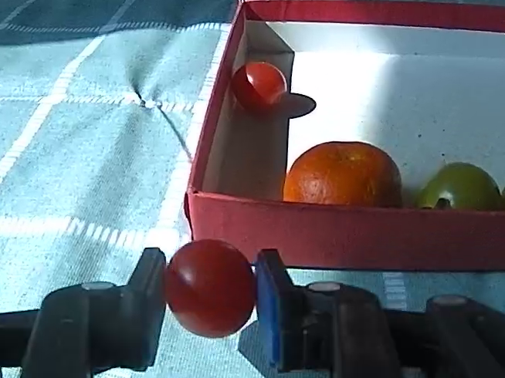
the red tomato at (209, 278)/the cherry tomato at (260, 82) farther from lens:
the cherry tomato
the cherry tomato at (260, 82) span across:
2.6 cm
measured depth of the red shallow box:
30.9 cm
